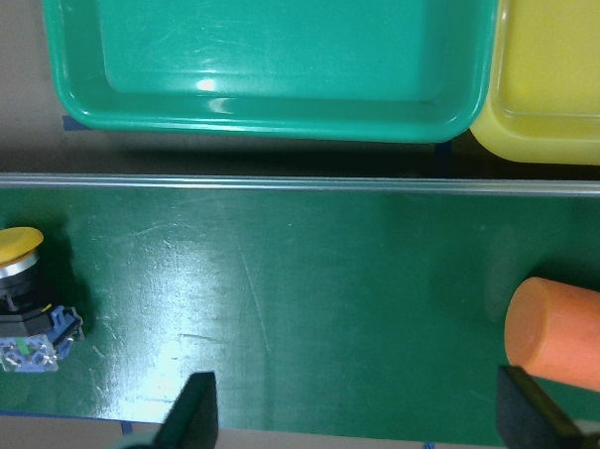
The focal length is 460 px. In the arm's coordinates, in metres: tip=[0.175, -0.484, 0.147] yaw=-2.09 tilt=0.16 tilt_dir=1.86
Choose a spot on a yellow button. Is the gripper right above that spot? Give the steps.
Yellow button: pixel (21, 240)
Spot straight below the gripper: (360, 284)
Offset right in the picture ≈ -0.176 m
Offset up in the picture ≈ 0.028 m
Picture right, in the arm's axes = (cos(yaw), sin(yaw)) = (cos(-2.09), sin(-2.09)) = (-0.496, -0.868)
Picture up, in the arm's axes = (-sin(yaw), cos(yaw)) = (0.868, -0.496)
Move = offset right * picture right + offset up * picture up = -0.176 * (-0.496, -0.868) + 0.028 * (0.868, -0.496) = (0.112, 0.139) m
New position = tip + move = (0.175, -0.484) + (0.112, 0.139) = (0.287, -0.345) m
Distance to move = sqrt(0.112^2 + 0.139^2) = 0.179 m
Lined up (within 0.02 m)? 0.179 >= 0.02, so no
